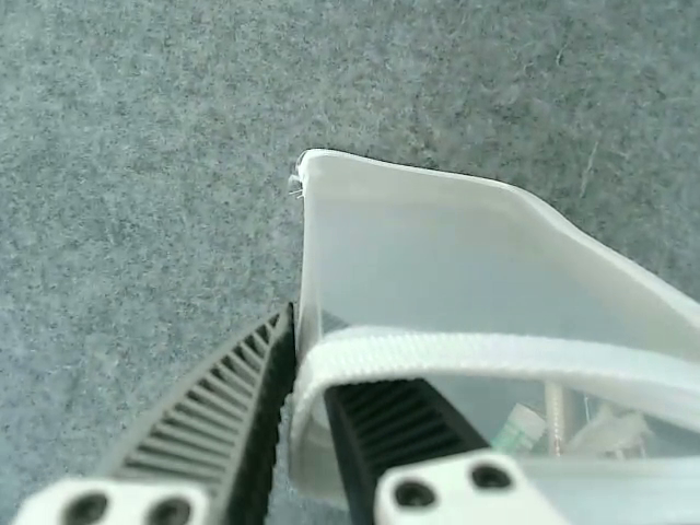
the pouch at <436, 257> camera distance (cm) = 27.2
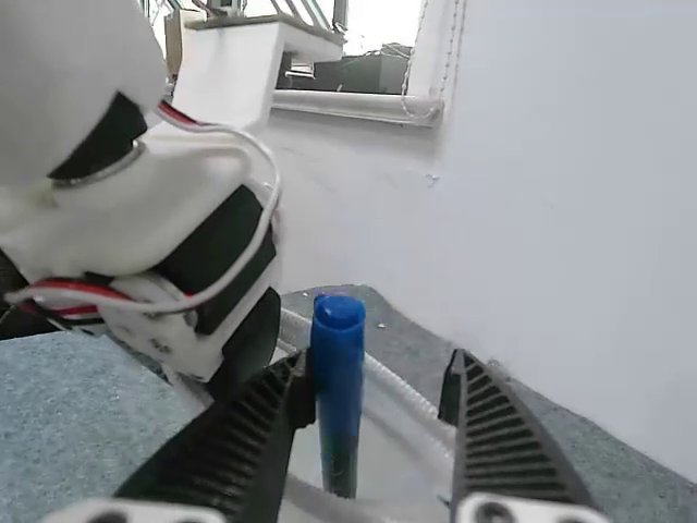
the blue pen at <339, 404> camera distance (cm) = 12.8
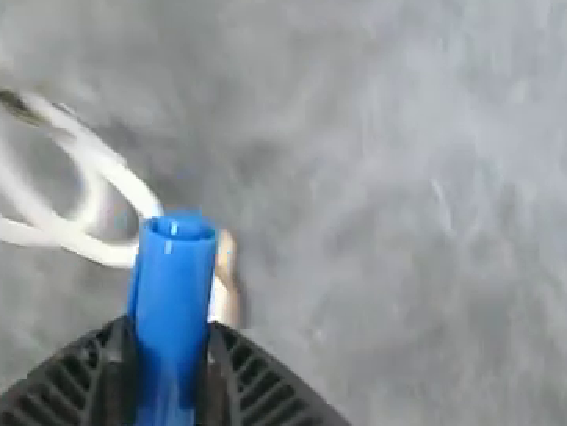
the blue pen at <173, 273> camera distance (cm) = 11.5
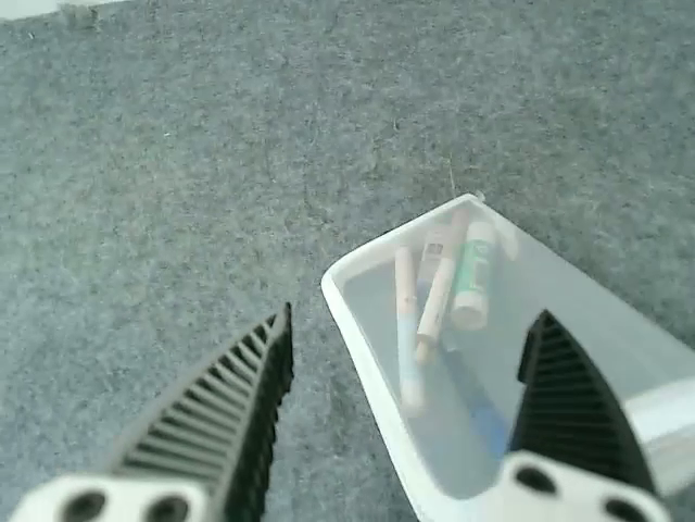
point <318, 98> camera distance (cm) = 39.5
